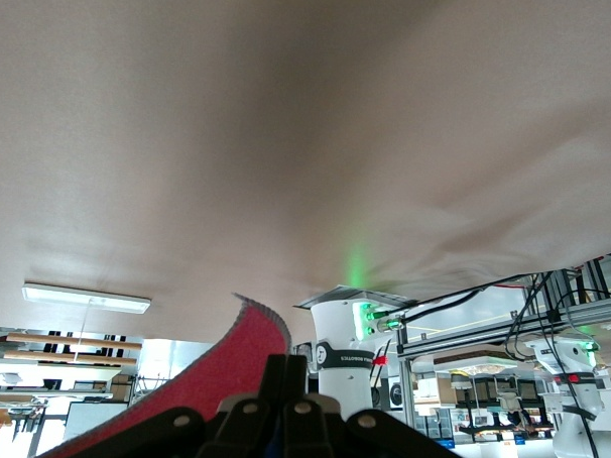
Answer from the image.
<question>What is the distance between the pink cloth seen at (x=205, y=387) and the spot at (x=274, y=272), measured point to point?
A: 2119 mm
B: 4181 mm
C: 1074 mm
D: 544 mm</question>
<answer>D: 544 mm</answer>
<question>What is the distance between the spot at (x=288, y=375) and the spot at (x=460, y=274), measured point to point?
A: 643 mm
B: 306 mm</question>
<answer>A: 643 mm</answer>
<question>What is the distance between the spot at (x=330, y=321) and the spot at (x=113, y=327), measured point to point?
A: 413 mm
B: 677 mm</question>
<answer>B: 677 mm</answer>
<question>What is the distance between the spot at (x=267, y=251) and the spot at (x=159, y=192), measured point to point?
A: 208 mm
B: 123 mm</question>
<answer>A: 208 mm</answer>
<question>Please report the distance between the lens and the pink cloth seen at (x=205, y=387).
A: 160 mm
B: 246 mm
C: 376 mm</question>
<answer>A: 160 mm</answer>
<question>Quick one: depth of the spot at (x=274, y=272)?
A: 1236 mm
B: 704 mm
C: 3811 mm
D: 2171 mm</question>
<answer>B: 704 mm</answer>
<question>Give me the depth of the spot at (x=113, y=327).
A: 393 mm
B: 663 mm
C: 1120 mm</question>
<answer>C: 1120 mm</answer>
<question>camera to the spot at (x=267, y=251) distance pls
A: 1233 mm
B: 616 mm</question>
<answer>B: 616 mm</answer>
